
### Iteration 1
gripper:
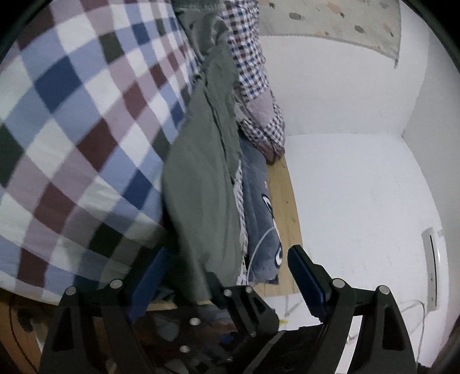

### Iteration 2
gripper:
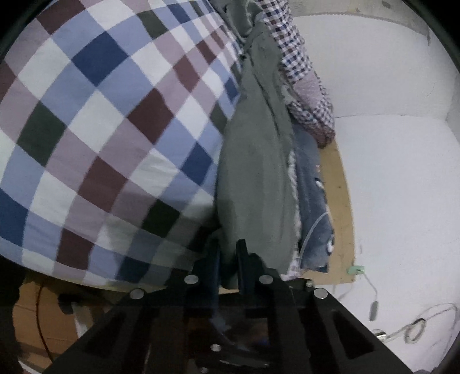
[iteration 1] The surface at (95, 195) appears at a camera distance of 9 cm.
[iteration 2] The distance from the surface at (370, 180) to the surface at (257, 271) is 150 cm.
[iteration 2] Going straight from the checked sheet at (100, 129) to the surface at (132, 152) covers 2 cm.
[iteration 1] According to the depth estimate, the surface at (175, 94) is 16 cm from the camera.
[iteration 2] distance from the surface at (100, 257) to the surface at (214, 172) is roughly 11 cm
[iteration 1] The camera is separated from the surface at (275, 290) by 102 cm.
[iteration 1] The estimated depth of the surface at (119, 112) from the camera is 9 cm.
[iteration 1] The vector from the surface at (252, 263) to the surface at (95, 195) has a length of 80 cm.
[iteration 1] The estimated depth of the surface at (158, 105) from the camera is 13 cm.
